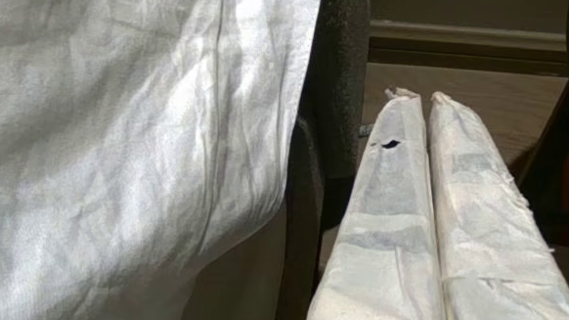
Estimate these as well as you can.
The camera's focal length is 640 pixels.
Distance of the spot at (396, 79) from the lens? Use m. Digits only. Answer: 1.071
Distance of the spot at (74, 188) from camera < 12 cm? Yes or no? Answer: no
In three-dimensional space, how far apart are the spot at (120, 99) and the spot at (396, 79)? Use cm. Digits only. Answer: 91.1
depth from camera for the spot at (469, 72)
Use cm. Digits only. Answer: 109.5
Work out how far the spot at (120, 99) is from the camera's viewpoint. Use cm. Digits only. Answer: 20.1
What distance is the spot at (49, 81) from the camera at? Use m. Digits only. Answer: 0.180
